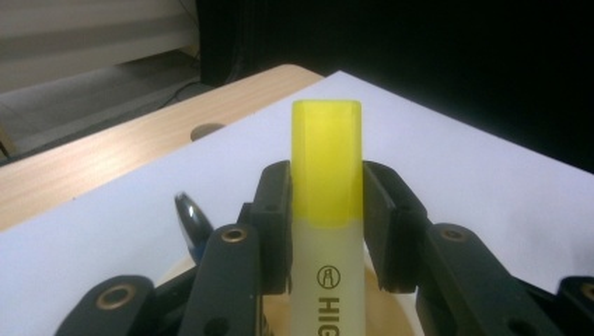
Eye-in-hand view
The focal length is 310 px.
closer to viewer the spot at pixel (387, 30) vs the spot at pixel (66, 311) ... the spot at pixel (66, 311)
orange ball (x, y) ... no orange ball in view
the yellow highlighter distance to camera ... 86 millimeters
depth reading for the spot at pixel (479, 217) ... 281 millimeters
